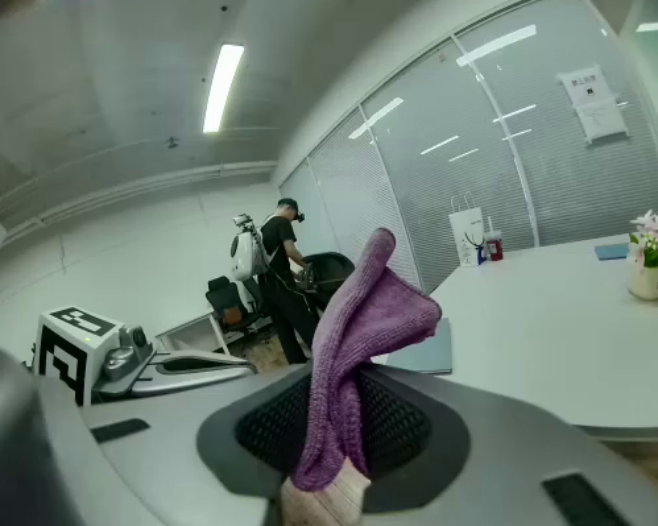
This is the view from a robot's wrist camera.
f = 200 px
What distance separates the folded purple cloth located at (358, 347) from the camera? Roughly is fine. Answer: around 9 centimeters
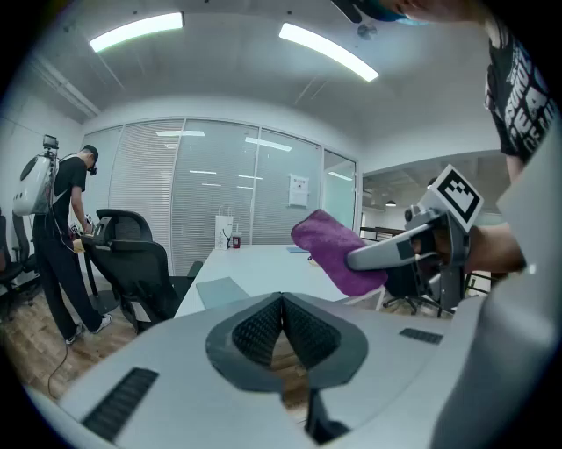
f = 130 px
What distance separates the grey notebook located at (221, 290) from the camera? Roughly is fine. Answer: around 44 centimeters
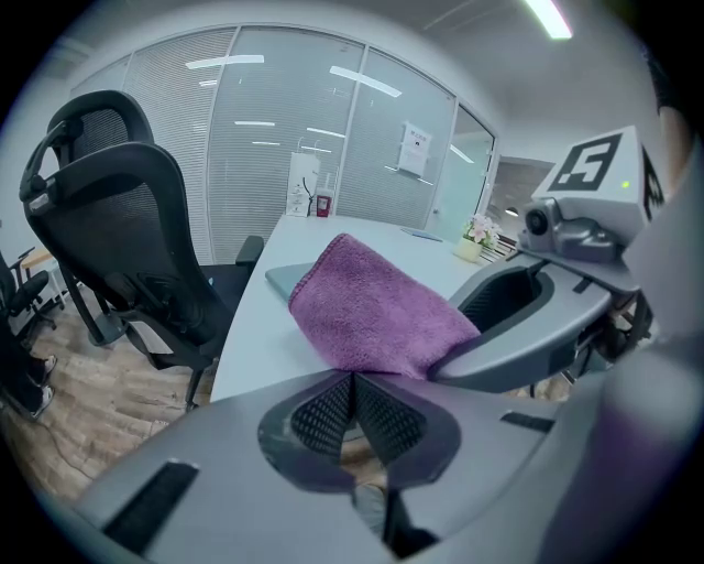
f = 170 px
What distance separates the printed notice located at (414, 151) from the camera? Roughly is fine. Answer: around 128 centimeters
